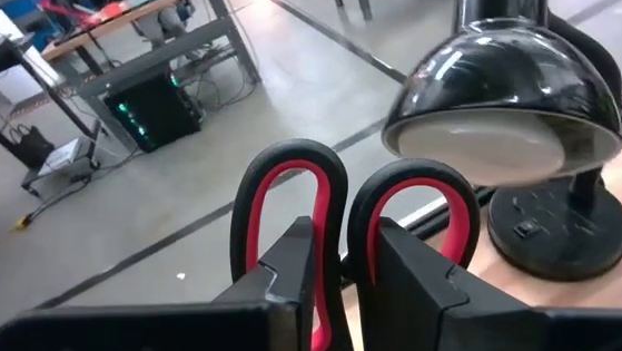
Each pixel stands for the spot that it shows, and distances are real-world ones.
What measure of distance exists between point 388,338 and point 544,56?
16.5cm

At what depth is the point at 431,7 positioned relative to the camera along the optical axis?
10.160 feet

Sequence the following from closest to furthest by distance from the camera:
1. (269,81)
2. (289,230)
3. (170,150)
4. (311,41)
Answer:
(289,230) → (170,150) → (269,81) → (311,41)

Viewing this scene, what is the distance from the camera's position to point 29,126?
3.214m

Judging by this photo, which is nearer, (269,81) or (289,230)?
(289,230)

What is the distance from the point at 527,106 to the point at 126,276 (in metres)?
2.094

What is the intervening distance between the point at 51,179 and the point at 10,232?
0.513m

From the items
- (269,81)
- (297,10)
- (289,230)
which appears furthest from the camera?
(297,10)

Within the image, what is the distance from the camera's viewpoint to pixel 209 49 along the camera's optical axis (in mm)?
3124

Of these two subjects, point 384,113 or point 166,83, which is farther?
point 166,83

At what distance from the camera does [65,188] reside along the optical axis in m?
2.814

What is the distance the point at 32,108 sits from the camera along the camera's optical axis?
3523 millimetres

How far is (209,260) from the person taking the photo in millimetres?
1766

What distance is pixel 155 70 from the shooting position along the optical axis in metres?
2.576

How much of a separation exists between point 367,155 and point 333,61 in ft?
4.219

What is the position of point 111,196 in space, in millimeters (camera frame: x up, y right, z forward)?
(-146, -1380, 2522)

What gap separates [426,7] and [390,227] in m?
3.517

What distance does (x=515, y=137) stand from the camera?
182mm

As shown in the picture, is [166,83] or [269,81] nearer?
[166,83]

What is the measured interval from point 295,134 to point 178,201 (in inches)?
32.94

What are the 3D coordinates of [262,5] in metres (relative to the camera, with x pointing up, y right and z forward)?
(2.197, -0.629, 4.644)

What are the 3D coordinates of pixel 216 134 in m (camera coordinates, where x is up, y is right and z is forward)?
(0.306, -0.699, 2.690)

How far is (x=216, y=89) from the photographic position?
316.7 centimetres
